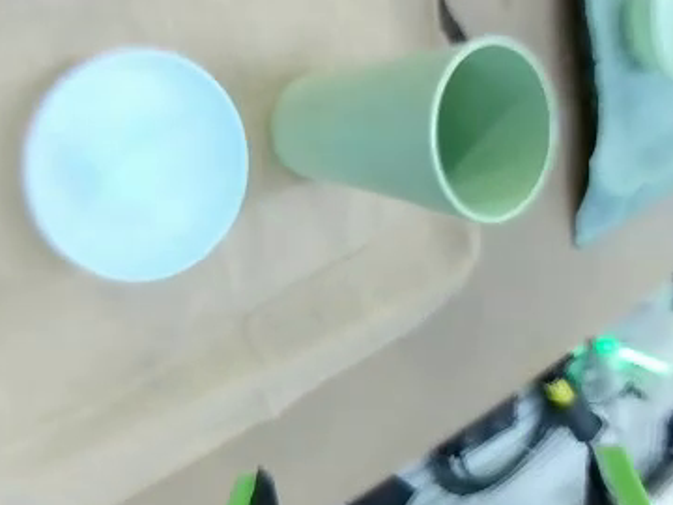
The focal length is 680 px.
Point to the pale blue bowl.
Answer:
(135, 165)

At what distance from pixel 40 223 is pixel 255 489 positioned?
231mm

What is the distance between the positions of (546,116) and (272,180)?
0.171 m

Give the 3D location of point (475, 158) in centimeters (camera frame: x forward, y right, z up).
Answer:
(34.5, 7.2, 4.9)

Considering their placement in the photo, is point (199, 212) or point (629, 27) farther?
point (629, 27)

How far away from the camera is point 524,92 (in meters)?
0.315

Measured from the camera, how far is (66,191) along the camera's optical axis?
1.041 ft

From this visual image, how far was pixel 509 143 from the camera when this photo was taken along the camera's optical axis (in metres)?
0.330

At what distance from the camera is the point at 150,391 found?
38.3cm

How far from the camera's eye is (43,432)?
1.150ft

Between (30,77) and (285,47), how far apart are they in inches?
5.95

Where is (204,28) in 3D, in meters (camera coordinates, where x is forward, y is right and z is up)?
(0.363, -0.075, 0.125)

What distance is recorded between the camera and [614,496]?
0.109 metres

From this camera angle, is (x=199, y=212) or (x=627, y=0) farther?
(x=627, y=0)

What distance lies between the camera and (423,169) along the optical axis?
286 mm

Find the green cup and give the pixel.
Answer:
(423, 129)

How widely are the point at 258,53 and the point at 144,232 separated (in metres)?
0.128

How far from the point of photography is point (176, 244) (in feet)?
1.119
